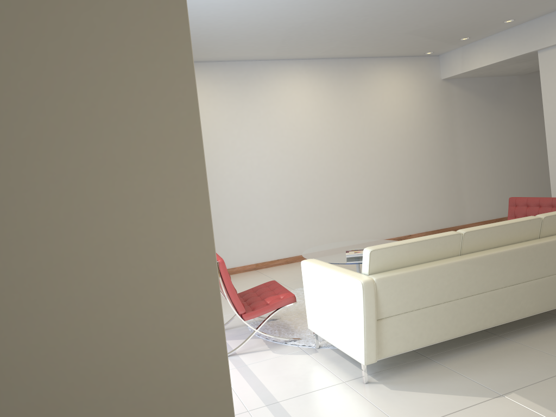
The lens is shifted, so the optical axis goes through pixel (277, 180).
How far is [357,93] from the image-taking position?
26.3ft

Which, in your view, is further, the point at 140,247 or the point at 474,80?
the point at 474,80

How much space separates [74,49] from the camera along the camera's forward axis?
1.07 meters

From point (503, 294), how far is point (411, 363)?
2.85 ft

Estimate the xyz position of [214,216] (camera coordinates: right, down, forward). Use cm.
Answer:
(-94, 54, 712)

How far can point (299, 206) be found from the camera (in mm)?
7614

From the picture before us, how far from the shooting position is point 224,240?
717cm

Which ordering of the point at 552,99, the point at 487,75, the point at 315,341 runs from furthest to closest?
the point at 487,75 → the point at 552,99 → the point at 315,341

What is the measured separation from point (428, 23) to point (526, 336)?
421 centimetres

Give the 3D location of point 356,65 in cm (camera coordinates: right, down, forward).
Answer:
(131, -191, 802)

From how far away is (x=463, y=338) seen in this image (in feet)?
12.6

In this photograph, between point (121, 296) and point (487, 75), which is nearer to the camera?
point (121, 296)

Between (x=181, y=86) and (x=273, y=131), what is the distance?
6341mm

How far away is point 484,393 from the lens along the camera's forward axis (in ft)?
9.71

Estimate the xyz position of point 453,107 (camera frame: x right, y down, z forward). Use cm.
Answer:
(318, -131, 874)

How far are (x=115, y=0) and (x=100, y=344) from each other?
2.58 feet

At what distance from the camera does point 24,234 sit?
1032 mm

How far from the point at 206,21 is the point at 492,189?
6.42 metres

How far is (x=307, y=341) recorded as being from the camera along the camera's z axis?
4.14 metres

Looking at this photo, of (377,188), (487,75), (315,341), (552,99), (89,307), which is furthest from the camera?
(487,75)

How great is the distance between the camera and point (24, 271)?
1031mm

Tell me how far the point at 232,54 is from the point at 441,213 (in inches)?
183

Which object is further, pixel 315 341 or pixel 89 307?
pixel 315 341
